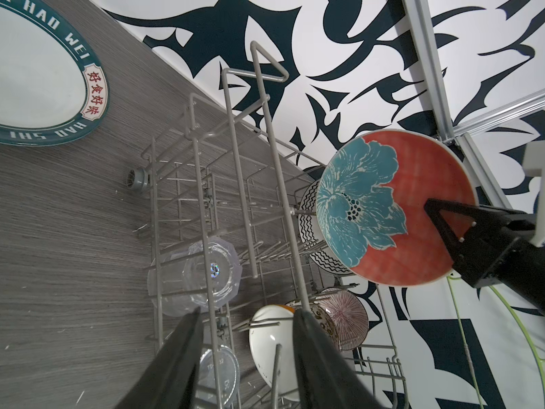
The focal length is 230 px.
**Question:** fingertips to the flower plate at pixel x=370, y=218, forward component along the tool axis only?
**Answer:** 0.257 m from the fingertips.

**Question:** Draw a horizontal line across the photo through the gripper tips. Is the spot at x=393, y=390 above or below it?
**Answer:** In the photo, the spot at x=393, y=390 is below the gripper tips.

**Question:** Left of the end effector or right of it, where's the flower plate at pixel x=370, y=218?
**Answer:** Right, no doubt.

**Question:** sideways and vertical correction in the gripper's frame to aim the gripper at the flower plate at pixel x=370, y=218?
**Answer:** It's 0.207 m right and 0.112 m down in the gripper's frame.

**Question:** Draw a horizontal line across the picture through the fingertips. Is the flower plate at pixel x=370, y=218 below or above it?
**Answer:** In the picture, the flower plate at pixel x=370, y=218 is above the fingertips.

